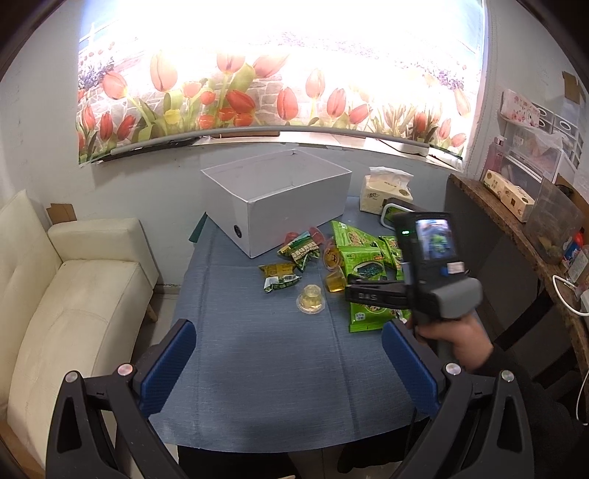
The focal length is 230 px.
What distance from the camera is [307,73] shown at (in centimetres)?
47.1

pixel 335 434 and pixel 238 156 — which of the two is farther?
pixel 238 156

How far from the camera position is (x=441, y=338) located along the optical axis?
0.550 ft

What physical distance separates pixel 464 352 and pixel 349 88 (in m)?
0.677

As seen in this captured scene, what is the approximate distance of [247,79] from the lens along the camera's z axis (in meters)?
0.466

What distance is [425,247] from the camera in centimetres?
19.3

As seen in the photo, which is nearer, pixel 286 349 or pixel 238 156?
pixel 286 349

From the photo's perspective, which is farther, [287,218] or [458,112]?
[458,112]

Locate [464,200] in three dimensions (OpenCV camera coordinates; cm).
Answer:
(77.1, -24.0, 76.7)

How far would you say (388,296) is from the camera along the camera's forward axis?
221 millimetres

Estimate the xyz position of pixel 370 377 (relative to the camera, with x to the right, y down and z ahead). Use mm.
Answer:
(110, 169, 267)

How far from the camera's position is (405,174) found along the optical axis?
0.515 m

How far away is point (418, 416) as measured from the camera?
21.5 cm

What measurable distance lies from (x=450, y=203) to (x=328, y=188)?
0.679 m

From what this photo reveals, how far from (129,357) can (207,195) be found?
0.673 m

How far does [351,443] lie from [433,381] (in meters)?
0.235

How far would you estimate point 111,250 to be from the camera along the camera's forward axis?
2.327ft
